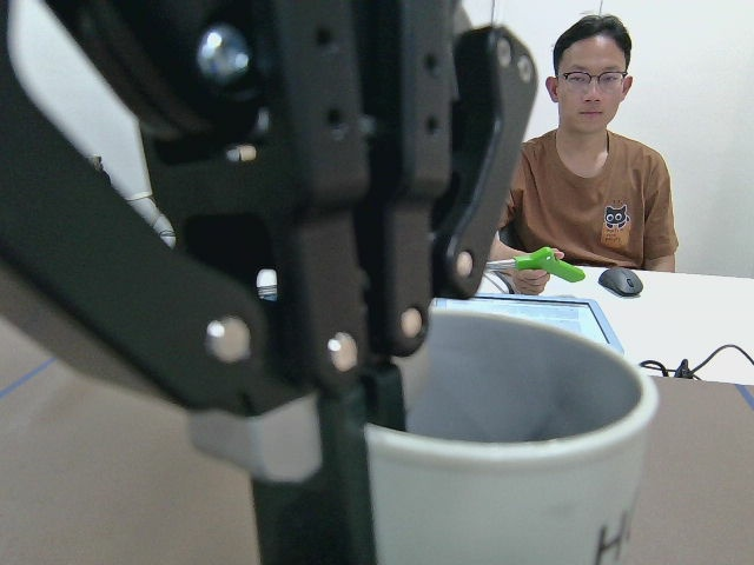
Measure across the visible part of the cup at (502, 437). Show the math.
Physical size ≈ 6.2 cm
Edge pixels: (366, 437), (646, 437)
Apparent size = 646 − 366 = 280 px
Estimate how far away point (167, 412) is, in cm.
56.0
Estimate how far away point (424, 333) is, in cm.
12.1
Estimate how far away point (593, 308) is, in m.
0.992
